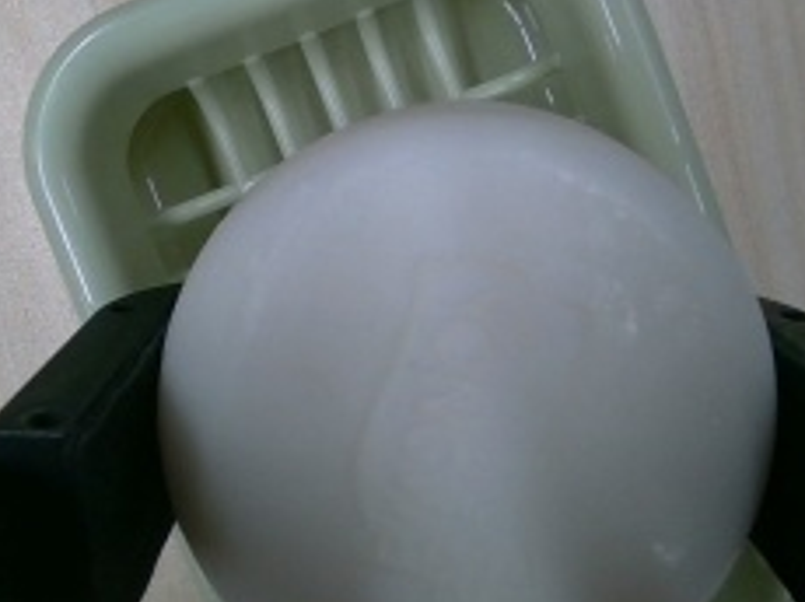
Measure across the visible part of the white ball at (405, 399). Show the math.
Real size ≈ 6.1 cm
Edge pixels: (162, 399), (771, 399)
Size in pixels = 771 - 162 = 609 px
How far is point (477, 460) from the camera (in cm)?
6.8
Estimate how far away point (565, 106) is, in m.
0.108
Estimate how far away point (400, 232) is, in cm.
6.8
